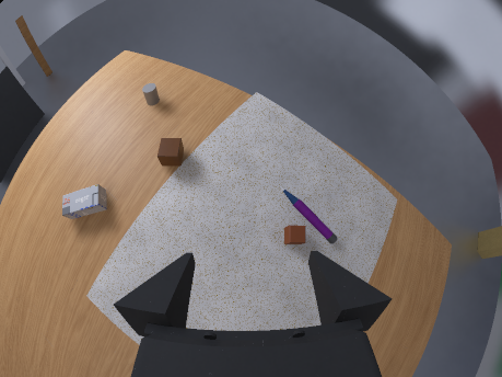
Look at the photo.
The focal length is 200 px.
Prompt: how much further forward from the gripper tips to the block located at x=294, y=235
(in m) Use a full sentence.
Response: Ignoring sideways offset, the block located at x=294, y=235 is ahead of the fingertips along the approach axis by 0.122 m.

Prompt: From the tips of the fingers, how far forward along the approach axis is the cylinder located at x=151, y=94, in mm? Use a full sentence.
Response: The forward offset of the cylinder located at x=151, y=94 from the gripper's fingertips along the tool axis is 255 mm.

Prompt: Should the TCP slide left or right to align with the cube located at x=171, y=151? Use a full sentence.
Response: To reach the cube located at x=171, y=151, the hand has to go left.

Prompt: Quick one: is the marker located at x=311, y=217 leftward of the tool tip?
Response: nope

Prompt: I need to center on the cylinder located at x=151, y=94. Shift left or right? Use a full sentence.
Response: The side of the gripper that the cylinder located at x=151, y=94 is on is the left.

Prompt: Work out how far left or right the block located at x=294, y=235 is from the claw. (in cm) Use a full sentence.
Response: To be in line with the block located at x=294, y=235, the fingertips should slide 5.7 cm to the right.

